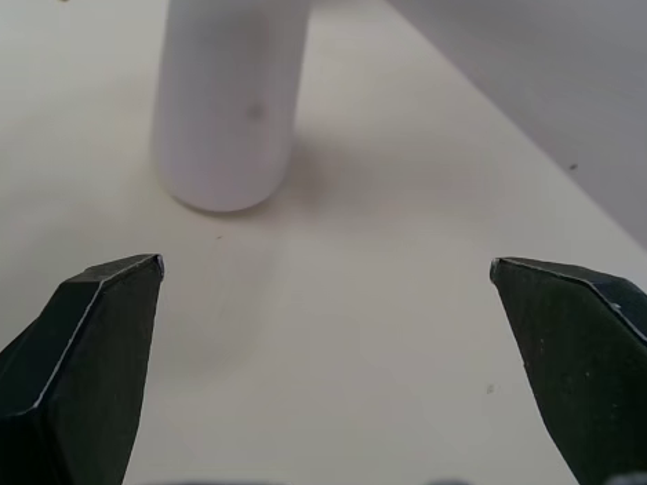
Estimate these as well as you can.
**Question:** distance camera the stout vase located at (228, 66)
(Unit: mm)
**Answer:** Around 227 mm.

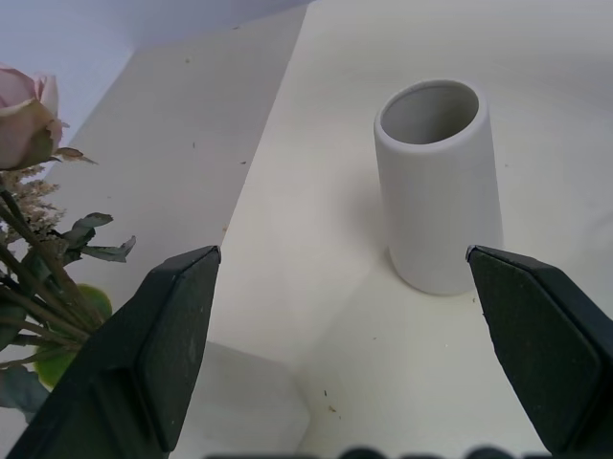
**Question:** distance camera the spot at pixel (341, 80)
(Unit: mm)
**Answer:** Around 478 mm.

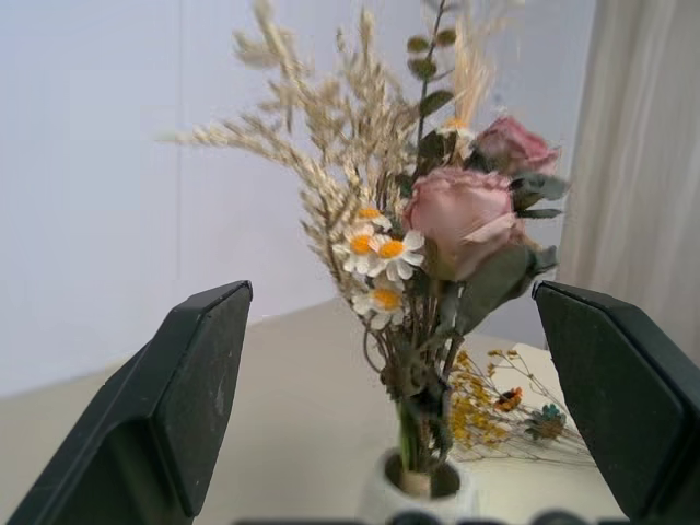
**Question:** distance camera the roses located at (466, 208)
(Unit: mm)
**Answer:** Around 176 mm.

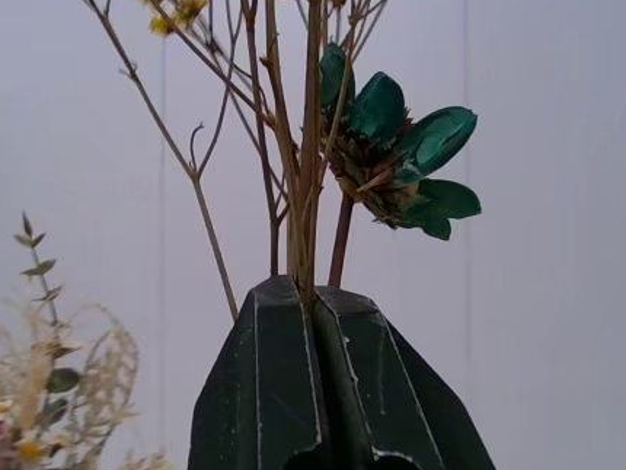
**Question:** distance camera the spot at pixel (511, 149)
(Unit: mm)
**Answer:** Around 617 mm.

